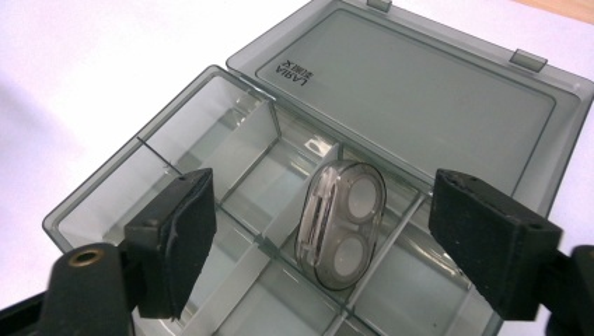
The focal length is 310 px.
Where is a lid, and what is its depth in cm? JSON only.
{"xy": [450, 102], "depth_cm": 20.4}
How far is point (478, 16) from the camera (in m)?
0.243
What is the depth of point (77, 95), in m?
0.247
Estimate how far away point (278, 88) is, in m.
0.207
